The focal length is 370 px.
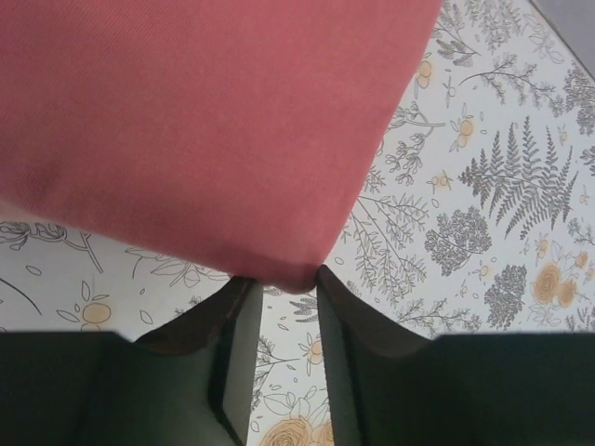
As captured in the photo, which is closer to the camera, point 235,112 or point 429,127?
point 235,112

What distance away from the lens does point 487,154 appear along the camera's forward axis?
28.3 cm

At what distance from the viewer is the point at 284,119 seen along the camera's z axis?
0.137 m

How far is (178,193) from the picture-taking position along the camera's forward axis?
0.126 m

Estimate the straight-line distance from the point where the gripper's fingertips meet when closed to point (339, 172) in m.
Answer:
0.046

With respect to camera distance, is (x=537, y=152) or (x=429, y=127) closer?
(x=429, y=127)

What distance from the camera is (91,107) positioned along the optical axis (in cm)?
11.3

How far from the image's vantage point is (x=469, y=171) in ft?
0.911

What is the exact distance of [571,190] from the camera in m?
0.340

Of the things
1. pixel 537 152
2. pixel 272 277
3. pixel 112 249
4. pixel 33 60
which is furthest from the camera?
pixel 537 152

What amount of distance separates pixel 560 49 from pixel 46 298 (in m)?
0.406

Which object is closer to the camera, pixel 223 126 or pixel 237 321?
pixel 237 321

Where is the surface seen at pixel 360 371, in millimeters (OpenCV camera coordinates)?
(11, 22, 55)

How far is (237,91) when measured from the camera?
12.9 centimetres

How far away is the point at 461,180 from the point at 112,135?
0.247 metres

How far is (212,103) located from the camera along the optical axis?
0.126m

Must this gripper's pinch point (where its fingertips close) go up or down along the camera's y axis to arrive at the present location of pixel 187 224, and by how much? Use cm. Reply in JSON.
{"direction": "up", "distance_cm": 1.9}

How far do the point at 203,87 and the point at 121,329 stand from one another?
13.5 cm

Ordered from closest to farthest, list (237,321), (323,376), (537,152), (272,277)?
(237,321) < (272,277) < (323,376) < (537,152)

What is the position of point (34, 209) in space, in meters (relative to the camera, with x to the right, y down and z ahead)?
(-0.081, -0.005, 0.114)

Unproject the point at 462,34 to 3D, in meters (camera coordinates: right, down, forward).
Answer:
(0.120, -0.134, 0.252)

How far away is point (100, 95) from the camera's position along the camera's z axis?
11.4 cm

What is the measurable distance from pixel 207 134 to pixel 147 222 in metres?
0.037

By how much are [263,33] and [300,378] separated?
20.8 centimetres

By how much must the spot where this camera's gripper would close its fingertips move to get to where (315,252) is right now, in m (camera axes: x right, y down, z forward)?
(0.012, -0.007, 0.002)

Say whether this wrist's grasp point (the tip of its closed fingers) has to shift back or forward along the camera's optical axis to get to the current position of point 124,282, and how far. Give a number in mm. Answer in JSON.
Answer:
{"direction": "forward", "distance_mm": 38}

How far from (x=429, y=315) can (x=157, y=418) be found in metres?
0.278
